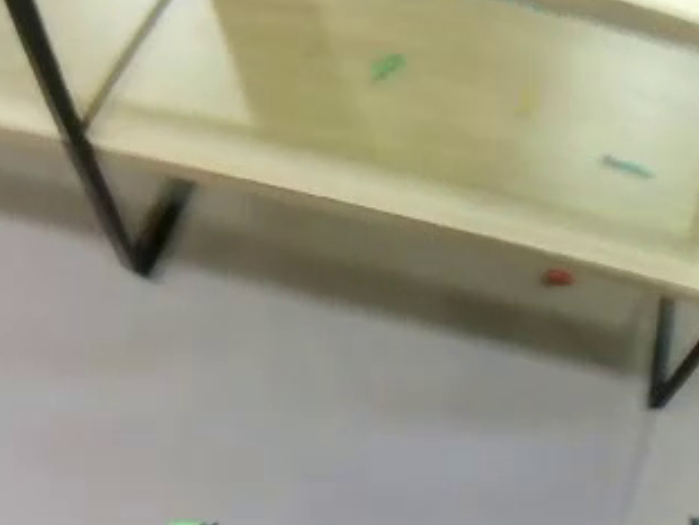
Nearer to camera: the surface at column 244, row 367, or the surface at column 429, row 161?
The surface at column 429, row 161.

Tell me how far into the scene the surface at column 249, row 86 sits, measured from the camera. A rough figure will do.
Approx. 0.50 metres.

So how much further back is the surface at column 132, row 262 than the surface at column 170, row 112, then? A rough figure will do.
Approx. 0.11 metres.

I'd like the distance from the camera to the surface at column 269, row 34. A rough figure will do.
Approx. 0.52 metres.

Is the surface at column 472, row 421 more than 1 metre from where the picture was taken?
No.

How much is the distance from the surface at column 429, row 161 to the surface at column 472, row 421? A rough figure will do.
Approx. 0.19 metres.

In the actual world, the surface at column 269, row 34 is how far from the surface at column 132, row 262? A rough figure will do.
Approx. 0.20 metres.

